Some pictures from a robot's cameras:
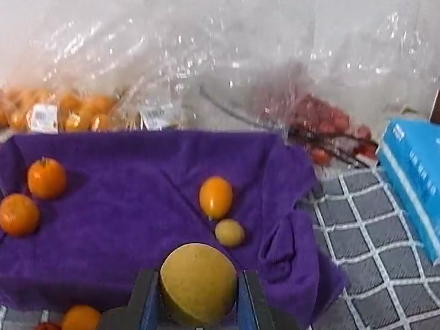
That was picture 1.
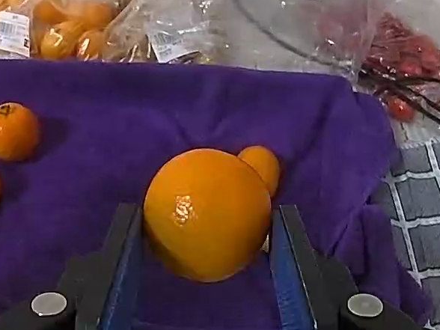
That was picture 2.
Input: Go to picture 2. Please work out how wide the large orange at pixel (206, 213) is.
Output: 31 mm
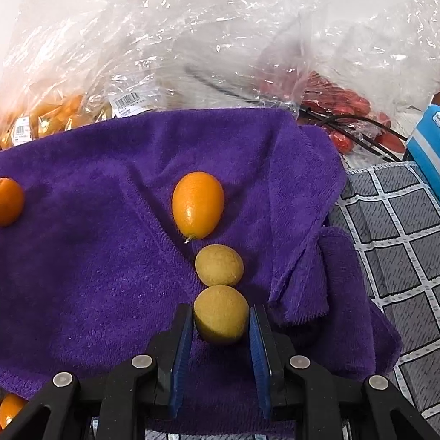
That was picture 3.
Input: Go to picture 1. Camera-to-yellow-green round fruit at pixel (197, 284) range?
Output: 104 mm
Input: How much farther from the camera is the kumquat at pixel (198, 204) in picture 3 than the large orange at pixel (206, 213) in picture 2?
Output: 39 mm
